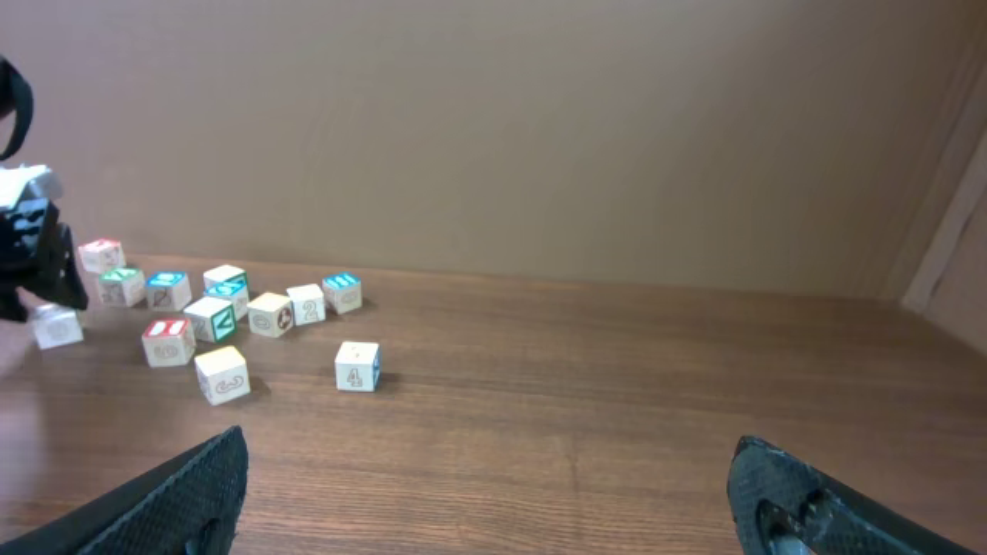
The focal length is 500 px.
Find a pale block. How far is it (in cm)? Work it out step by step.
Pixel: (221, 364)
Edges: (215, 350), (230, 400)
Size in pixels = √((230 − 215)² + (400 − 350)²) = 52 px
Real size ≈ 4.1 cm
Depth = focal length × real size / size in pixels = 500 × 4.1 / 52 = 39.4 cm
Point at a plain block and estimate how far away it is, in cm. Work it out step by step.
Pixel: (306, 295)
Edges: (304, 285), (311, 323)
Size in pixels = √((311 − 304)² + (323 − 285)²) = 39 px
Real size ≈ 3.9 cm
Depth = focal length × real size / size in pixels = 500 × 3.9 / 39 = 50.0 cm
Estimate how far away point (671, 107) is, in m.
0.557
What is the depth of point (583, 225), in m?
0.616
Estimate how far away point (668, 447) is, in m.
0.374
